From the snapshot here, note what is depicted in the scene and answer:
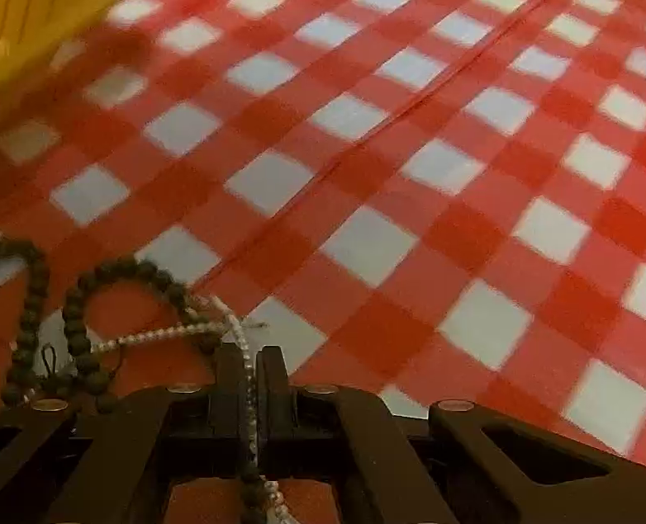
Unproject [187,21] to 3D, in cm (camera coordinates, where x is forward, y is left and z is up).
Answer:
(33.7, 7.7, 14.1)

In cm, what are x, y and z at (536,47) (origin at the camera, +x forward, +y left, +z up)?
(32.9, -12.7, 12.1)

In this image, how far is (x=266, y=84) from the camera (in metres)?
0.301

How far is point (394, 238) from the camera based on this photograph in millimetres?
241

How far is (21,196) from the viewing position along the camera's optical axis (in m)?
0.251

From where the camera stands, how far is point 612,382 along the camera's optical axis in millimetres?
203

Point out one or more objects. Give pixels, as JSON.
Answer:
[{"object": "white pearl strand", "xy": [249, 384]}]

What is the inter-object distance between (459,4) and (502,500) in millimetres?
350

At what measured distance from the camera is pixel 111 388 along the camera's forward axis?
0.196 metres

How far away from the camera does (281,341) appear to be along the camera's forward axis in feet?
0.699

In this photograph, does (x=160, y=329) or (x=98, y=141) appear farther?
(x=98, y=141)

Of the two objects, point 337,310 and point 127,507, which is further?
point 337,310

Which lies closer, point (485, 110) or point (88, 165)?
point (88, 165)

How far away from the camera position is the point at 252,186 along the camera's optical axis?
0.845 ft

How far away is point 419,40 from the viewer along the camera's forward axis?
0.329 m

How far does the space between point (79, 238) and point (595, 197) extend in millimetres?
222

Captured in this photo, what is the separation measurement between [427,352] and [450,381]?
0.53 inches

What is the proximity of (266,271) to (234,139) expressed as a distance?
7.6 centimetres
